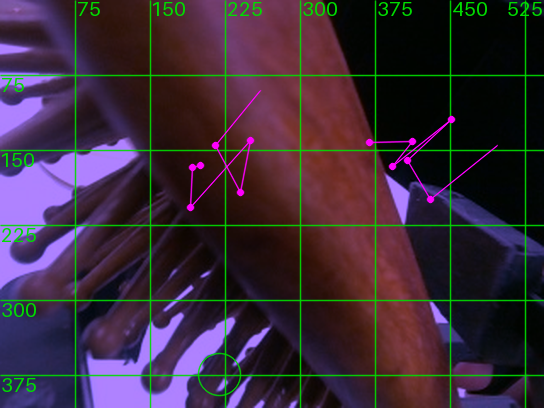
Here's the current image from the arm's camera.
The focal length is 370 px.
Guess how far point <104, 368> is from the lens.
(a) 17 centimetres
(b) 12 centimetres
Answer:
a
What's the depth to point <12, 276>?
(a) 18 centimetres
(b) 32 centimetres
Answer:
a
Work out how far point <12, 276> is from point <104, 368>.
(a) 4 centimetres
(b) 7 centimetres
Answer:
b
